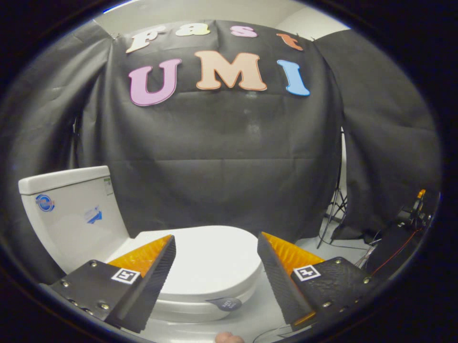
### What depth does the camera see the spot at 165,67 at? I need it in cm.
63.4 cm

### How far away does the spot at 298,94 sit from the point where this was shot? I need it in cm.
72.2 cm

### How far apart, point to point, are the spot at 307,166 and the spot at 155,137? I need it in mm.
791 mm

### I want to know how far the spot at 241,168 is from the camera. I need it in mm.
734 mm

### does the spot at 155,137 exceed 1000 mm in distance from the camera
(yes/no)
no

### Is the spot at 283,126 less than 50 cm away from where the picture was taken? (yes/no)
no

